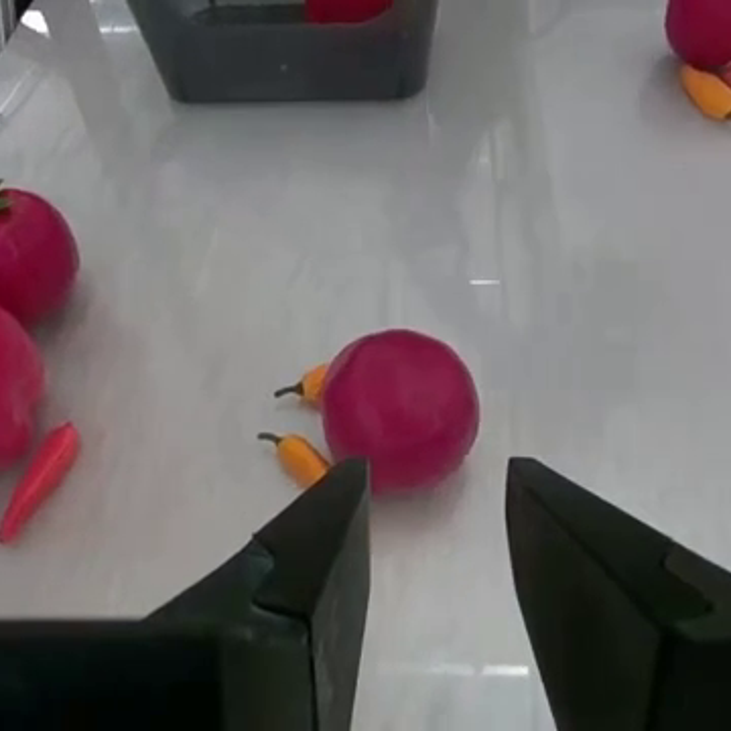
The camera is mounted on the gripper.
- Select left or right: which side of the hand is the grey bin near 244,51 on in the photo?
[a] right
[b] left
- b
- Can you tell me whether the gripper should move up or down in the image to get away from the grey bin near 244,51?
[a] up
[b] down
- b
- Will the fingertips stop short of the grey bin near 244,51 if the gripper is pushed forward 200 millimetres?
[a] No
[b] Yes
- b
